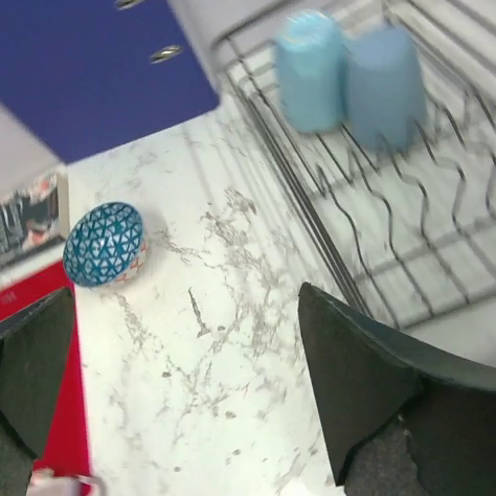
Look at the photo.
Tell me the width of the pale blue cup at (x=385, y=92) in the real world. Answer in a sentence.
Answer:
Measured across, the pale blue cup at (x=385, y=92) comes to 2.8 inches.
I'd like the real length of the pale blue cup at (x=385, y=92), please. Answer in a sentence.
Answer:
The longest side of the pale blue cup at (x=385, y=92) is approximately 4.5 inches.
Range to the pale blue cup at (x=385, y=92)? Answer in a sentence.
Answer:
In camera coordinates, the pale blue cup at (x=385, y=92) has a depth of 14.9 inches.
